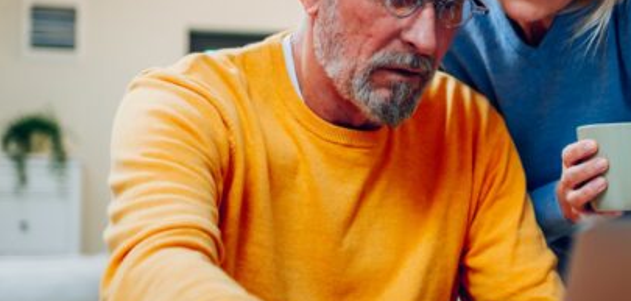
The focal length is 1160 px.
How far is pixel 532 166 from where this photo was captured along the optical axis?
1.52 m

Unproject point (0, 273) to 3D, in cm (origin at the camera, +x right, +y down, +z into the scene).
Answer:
(-134, 52, 513)

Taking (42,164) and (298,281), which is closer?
(298,281)

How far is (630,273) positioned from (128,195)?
54 cm

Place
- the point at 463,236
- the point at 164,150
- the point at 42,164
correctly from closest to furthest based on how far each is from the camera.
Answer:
1. the point at 164,150
2. the point at 463,236
3. the point at 42,164

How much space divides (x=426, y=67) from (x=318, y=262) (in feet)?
0.76

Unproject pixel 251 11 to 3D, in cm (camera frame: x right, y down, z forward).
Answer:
(-44, -95, 803)

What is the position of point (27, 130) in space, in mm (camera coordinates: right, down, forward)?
(-1794, -130, 7462)

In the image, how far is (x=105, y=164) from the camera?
7.88 meters

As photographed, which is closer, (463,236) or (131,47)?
(463,236)

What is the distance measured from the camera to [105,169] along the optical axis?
7.85m

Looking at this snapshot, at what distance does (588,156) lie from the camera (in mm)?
1147

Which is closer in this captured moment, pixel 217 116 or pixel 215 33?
pixel 217 116

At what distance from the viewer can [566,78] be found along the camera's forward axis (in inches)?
58.0

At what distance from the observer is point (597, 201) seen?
1.16 m

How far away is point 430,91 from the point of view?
4.54ft

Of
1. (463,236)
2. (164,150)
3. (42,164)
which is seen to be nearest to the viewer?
(164,150)

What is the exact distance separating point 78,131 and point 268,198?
6803mm

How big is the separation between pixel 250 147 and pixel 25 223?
245 inches

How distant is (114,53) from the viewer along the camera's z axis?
792cm

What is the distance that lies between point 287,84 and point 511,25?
0.35 meters

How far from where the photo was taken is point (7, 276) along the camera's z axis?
16.8 feet

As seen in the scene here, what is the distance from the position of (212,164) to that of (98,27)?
22.9 feet
